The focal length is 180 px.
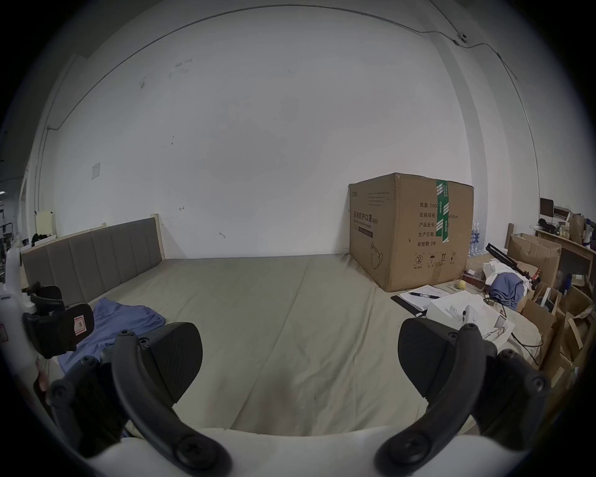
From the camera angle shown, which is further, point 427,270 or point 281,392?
point 427,270

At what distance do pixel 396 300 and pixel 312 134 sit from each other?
112.5 centimetres

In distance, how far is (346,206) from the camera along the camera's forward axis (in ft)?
3.962

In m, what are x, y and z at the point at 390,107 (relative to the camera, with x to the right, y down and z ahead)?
(0.744, -1.054, 1.034)

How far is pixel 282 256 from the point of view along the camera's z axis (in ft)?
4.045

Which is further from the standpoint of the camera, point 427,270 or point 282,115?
point 282,115

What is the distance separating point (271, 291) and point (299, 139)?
984 millimetres

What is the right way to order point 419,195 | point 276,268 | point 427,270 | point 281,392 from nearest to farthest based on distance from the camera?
point 281,392 < point 419,195 < point 427,270 < point 276,268

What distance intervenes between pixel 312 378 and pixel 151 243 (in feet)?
4.571

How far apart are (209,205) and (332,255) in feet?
3.124

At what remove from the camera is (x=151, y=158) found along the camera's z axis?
104.9 centimetres

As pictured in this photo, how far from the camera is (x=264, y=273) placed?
0.940 meters

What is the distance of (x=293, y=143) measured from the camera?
1.102m

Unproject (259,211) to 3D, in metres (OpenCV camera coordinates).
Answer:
(-0.261, -0.190, 1.194)

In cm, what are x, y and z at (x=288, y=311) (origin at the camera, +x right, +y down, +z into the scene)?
(-3.1, 25.4, 58.8)

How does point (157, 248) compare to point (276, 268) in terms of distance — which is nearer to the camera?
point (276, 268)

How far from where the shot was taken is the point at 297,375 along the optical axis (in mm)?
324

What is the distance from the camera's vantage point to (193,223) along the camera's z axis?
1.189m

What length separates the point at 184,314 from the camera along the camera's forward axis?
0.532 m

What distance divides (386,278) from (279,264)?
0.625 m

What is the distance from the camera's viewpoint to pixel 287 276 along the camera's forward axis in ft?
2.930

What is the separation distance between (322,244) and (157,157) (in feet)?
5.006

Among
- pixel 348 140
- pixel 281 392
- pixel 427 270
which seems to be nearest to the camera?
pixel 281 392
